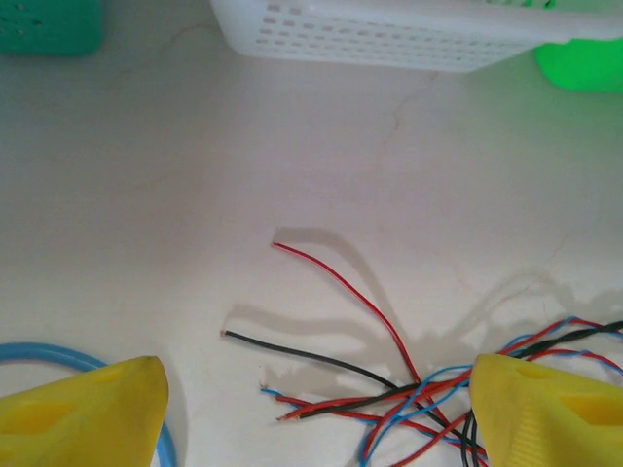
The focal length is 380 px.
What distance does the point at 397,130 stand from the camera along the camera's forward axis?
0.28m

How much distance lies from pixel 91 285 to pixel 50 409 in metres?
0.16

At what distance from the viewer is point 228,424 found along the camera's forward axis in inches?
8.54

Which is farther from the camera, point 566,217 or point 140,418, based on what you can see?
point 566,217

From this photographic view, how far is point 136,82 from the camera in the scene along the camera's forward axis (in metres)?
0.24

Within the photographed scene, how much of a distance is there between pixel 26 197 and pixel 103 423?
19.3 centimetres

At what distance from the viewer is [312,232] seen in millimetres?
249

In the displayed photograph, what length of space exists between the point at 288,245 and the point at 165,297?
0.08m

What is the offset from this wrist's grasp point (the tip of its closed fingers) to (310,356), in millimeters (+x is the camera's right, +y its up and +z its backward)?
(-3, -40, -139)

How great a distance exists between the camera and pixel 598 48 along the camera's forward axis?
10.26 inches

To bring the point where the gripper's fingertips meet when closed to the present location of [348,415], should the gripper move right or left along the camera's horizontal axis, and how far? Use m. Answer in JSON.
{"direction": "right", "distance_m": 0.020}

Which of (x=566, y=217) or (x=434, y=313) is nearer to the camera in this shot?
(x=434, y=313)

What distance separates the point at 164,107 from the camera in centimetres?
23.8

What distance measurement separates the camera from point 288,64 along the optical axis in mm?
264

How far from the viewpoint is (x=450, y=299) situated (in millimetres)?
266

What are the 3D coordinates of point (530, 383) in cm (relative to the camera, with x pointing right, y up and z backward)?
(4.2, -2.9, -7.4)

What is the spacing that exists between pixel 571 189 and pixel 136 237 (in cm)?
32.9

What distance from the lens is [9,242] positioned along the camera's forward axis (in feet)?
0.67

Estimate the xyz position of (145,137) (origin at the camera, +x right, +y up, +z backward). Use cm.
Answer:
(-10.1, 5.8, -23.2)

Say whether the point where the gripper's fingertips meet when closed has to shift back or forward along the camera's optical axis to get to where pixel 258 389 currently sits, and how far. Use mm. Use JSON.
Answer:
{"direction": "forward", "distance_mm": 131}

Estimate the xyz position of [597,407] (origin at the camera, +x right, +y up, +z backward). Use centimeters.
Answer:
(5.4, -3.3, -7.1)

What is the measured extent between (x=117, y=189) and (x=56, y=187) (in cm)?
3.2

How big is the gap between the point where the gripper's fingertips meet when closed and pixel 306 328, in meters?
0.15

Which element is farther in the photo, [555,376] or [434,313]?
[434,313]

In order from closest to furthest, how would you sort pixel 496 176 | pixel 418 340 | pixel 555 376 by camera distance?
pixel 555 376 → pixel 418 340 → pixel 496 176

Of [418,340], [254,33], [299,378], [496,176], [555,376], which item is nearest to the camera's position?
[555,376]

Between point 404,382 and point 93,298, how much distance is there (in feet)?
0.64
